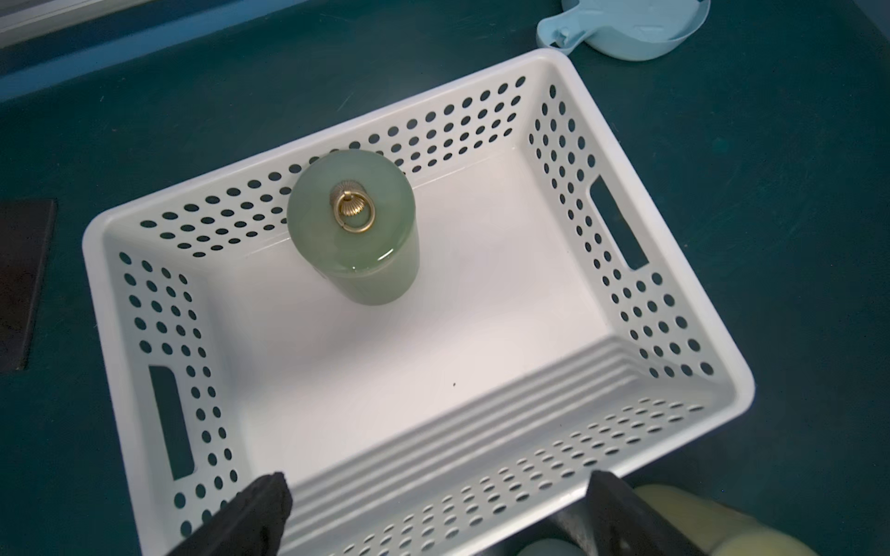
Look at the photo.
- If the end effector travels 80 mm straight along where it's pointed, does it stop short of the basket near (437, 412)? Write 1 for yes and 0 for no.
- 1
- What's the approach distance from the fingertips to the green canister near (350, 205)? [mm] Use a full sentence.
- Only counting the approach direction, the green canister near (350, 205) is forward of the fingertip plane by 119 mm.
- Is the green canister near (350, 205) on the gripper's right or left side? Use a full sentence.
- The lateral correction needed for the green canister near (350, 205) is to the left.
- In the wrist camera image, does the gripper need to move up or down to point straight at the green canister near (350, 205)? Use a full sentence.
- In the wrist camera frame, the gripper points at the green canister near (350, 205) by going up.
